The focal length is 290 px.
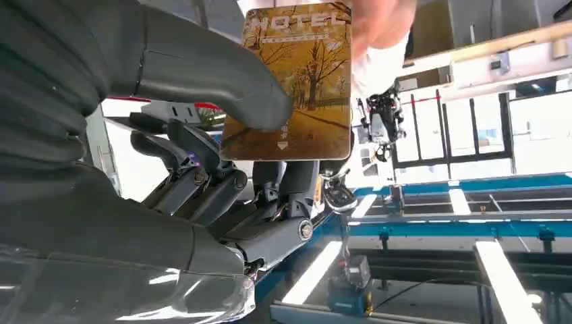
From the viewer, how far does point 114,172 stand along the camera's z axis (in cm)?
300.7

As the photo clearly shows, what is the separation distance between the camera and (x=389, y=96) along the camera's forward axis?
12.503 feet
